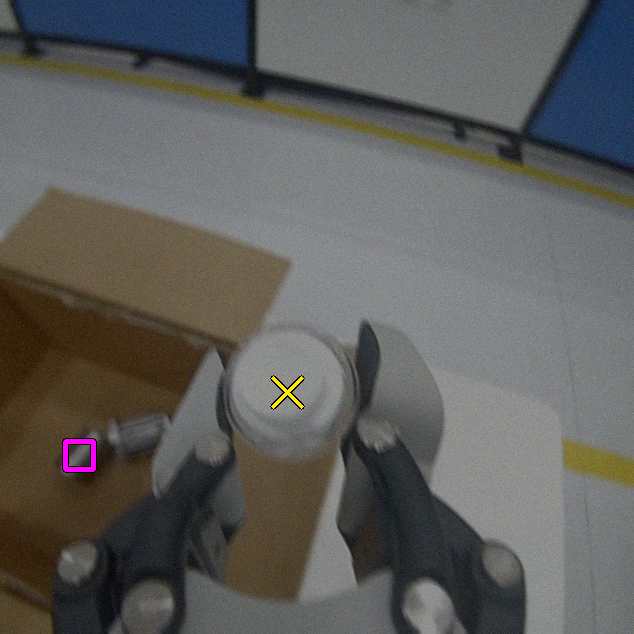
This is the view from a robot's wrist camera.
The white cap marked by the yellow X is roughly 31 millimeters across.
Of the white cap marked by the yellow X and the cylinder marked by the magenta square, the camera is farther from the cylinder.
